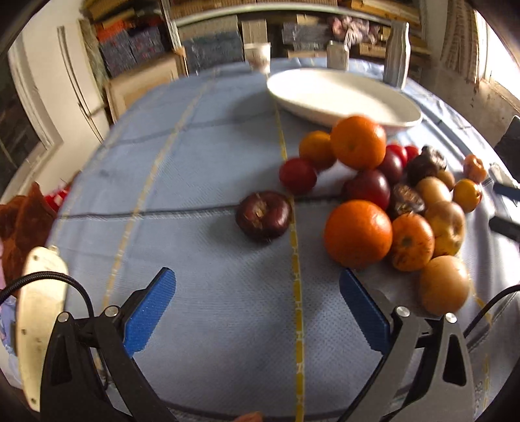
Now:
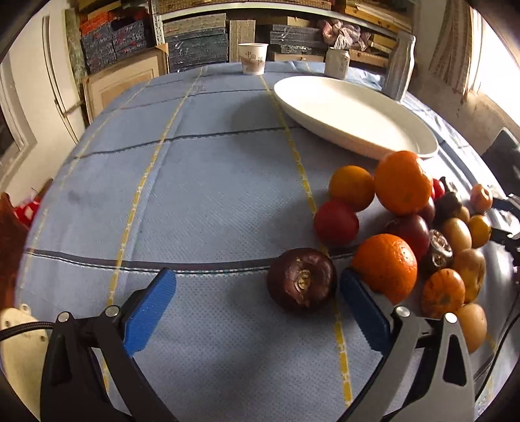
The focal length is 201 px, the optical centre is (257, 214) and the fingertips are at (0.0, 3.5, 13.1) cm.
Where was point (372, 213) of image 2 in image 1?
[339, 174]
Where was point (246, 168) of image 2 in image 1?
[240, 144]
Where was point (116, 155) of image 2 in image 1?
[139, 143]
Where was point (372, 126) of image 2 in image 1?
[350, 104]
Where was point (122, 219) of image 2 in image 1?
[141, 185]
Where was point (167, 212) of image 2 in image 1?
[176, 178]
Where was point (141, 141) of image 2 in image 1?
[159, 129]
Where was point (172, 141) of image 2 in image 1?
[185, 130]
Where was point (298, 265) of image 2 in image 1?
[258, 200]
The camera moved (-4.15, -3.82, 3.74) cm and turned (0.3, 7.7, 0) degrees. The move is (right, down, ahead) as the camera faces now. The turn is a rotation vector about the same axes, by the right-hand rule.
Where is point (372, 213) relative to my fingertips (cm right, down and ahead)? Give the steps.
Match in image 1: (339, 174)
Lens distortion: too large to triangulate
Estimated depth ≈ 15.4 cm
Right of the camera ≈ 10.1 cm
Down from the camera ≈ 0.0 cm
From the fingertips = (right, down, depth) − fingertips = (10.1, 0.0, 15.4) − (0.0, 3.5, 13.1) = (10.1, -3.5, 2.3) cm
Would the fingertips close on that exact spot? no
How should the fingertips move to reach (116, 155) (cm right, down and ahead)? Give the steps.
Match in image 1: (139, 143)
Lens distortion: too large to triangulate
Estimated depth ≈ 20.8 cm
Right of the camera ≈ -18.6 cm
Down from the camera ≈ -7.7 cm
From the fingertips = (right, down, depth) − fingertips = (-18.6, -7.7, 20.8) − (0.0, 3.5, 13.1) = (-18.6, -11.2, 7.7) cm
Would the fingertips close on that exact spot? no
